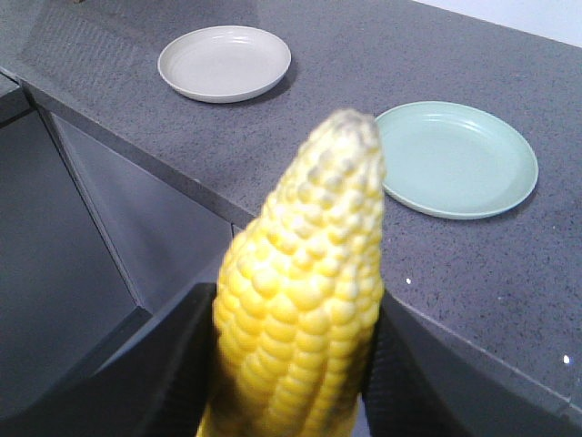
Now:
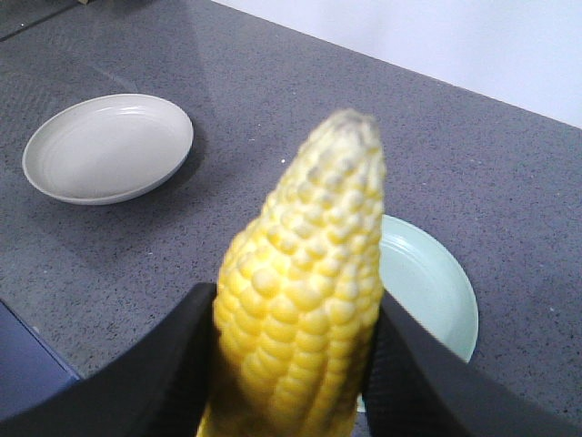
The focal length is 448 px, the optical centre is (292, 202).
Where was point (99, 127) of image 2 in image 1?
[207, 50]
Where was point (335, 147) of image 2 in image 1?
moved
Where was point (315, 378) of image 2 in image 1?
moved
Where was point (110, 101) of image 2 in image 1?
[214, 30]
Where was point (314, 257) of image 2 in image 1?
moved
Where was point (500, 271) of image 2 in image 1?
[545, 147]
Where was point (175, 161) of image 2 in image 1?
[277, 72]
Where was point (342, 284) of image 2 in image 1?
moved
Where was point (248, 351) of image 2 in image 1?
moved
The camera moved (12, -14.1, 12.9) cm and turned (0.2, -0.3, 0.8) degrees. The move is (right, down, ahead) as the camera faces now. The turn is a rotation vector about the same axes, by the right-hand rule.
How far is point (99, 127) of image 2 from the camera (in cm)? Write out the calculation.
Match in image 1: (207, 50)
Lens distortion: small
With the camera's turn undone = (207, 50) rotated by (-0.2, 0.3, -0.8) degrees = (207, 53)
Disparity in x = 207 - 99 = 108 px
Pixels from centre = 207 - 292 = -85 px
Depth = (focal length × move right - pixels from centre × move ahead) / disparity = (448 × 12 - (-85) × 12.9) / 108 = (5376 - (-1096.5)) / 108 = 6472.5 / 108 = 59.9 cm
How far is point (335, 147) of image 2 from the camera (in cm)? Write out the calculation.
Match in image 1: it moved, so can't triangulate
Estimated depth ≈ 8.9 cm
